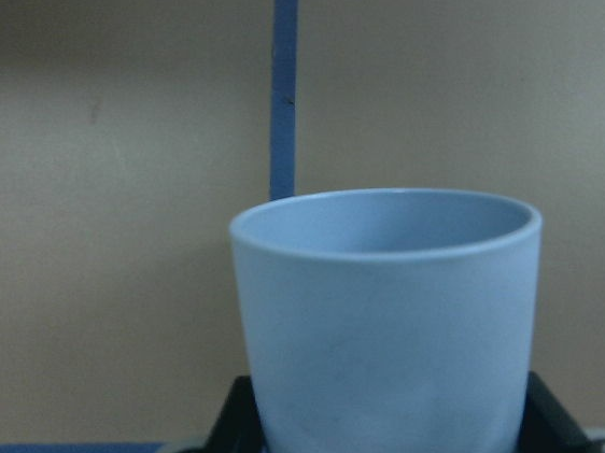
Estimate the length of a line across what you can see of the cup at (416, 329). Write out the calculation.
True span ≈ 9.1 cm
Opposite edges: (243, 329), (533, 329)
Span in the image = 533 - 243 = 290 px
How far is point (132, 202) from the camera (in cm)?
19.7
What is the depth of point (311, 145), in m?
0.207
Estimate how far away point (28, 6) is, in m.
0.197
